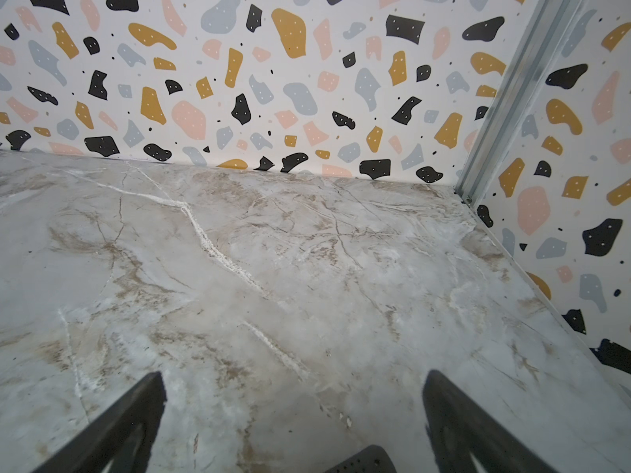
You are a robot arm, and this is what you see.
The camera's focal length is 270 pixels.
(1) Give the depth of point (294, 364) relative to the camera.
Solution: approximately 20.6 centimetres
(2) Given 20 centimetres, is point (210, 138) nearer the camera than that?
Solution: no
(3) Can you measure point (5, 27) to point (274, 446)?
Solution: approximately 62.2 centimetres
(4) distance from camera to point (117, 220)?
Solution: approximately 30.7 centimetres
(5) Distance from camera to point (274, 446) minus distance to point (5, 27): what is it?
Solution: approximately -18.5 centimetres
